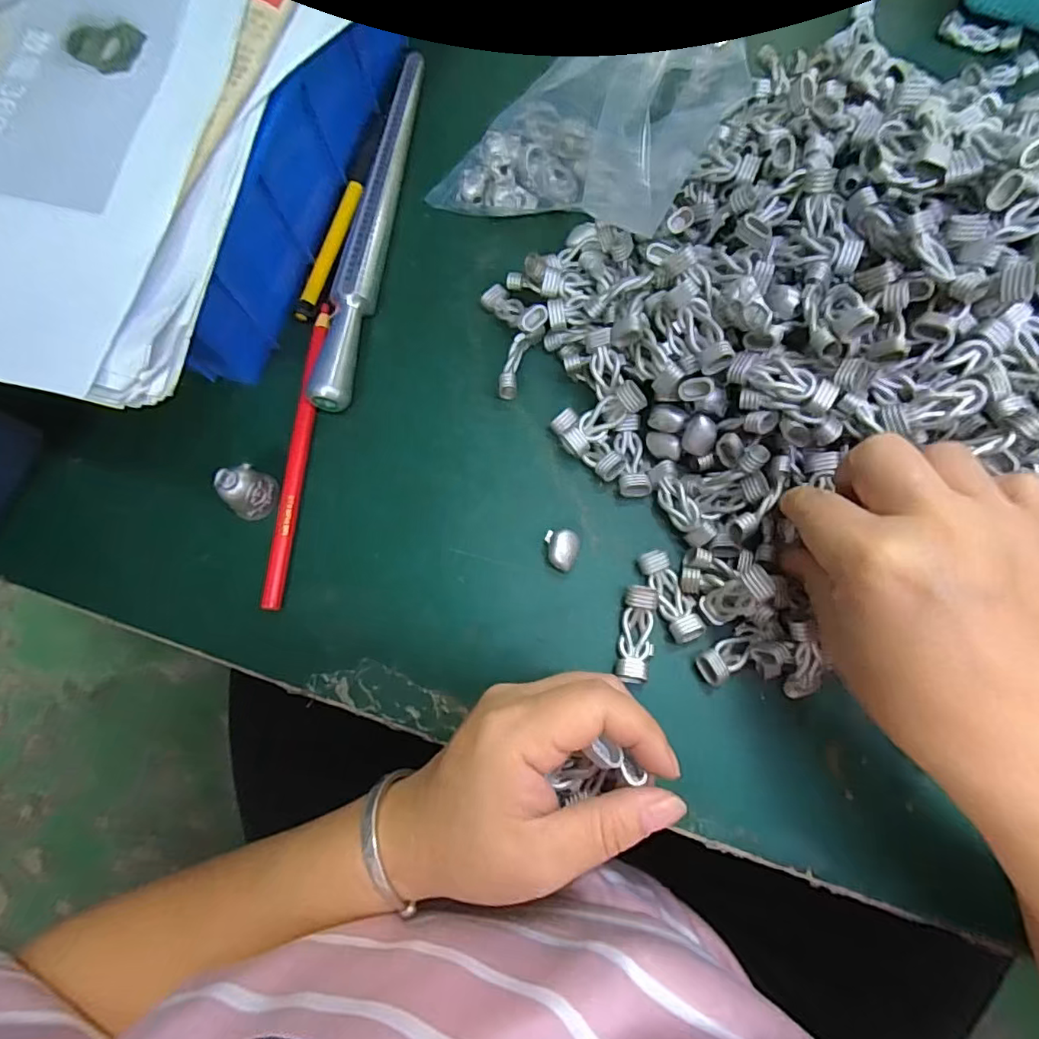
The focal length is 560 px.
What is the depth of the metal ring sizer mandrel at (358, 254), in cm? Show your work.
Edges: (415, 51), (325, 412)
Physical size: about 21.2 cm
Apparent size = sqrt((415 - 325)^2 + (412 - 51)^2) = 372 px
Depth = focal length * physical size / apparent size = 560 * 21.2 / 372 = 31.9 cm
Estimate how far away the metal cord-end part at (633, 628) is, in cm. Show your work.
Edges: (641, 585), (631, 685)
Physical size: about 4.9 cm
Apparent size = sqrt((641 - 631)^2 + (685 - 585)^2) = 100 px
Depth = focal length * physical size / apparent size = 560 * 4.9 / 100 = 27.4 cm
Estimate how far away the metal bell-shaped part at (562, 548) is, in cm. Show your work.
Edges: (562, 529), (562, 573)
Physical size: about 2.2 cm
Apparent size = 573 - 529 = 44 px
Depth = focal length * physical size / apparent size = 560 * 2.2 / 44 = 28.0 cm
